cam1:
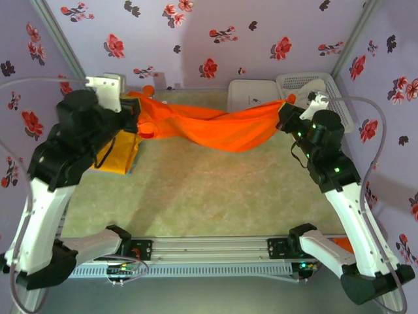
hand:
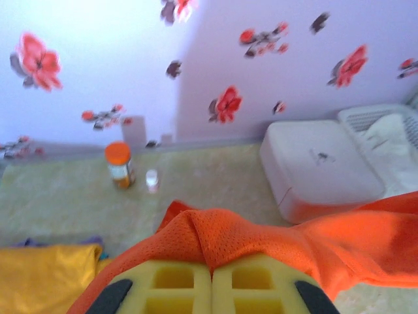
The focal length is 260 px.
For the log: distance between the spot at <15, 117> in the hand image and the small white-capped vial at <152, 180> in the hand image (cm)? 33.7
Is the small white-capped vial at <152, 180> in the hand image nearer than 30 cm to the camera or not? no
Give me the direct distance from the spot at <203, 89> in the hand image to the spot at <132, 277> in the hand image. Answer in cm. 58.9
